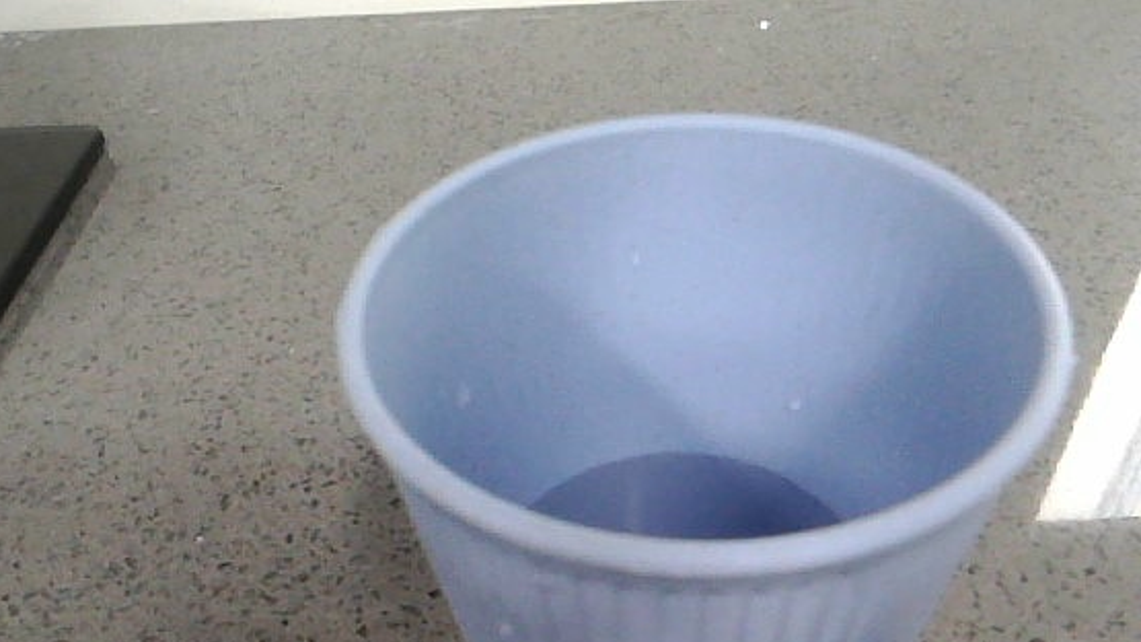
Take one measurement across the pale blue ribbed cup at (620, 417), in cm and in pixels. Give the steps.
Real size ≈ 8.0 cm
Endpoints: (364, 253), (930, 616)
Size in pixels = √((930 − 364)² + (616 − 253)²) = 672 px
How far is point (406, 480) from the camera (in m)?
0.100
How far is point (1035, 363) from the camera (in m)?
0.105
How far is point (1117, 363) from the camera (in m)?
0.259
